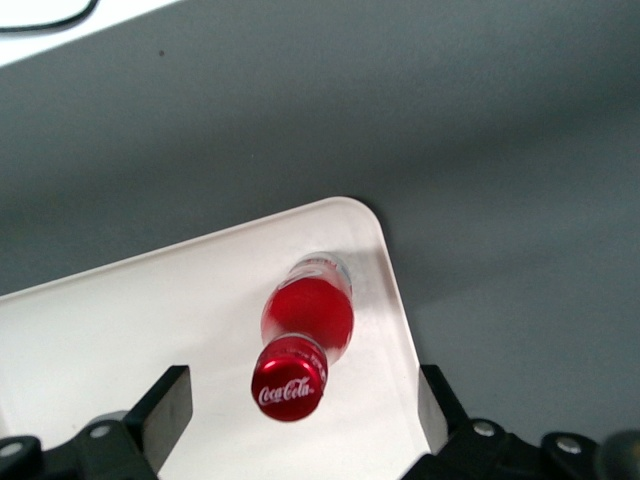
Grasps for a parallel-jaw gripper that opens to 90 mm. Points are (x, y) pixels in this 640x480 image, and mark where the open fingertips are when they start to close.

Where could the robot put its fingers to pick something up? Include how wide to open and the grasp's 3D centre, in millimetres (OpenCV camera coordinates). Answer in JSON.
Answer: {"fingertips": [[239, 346], [348, 371]], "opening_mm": 52, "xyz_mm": [-14, 56, 180]}

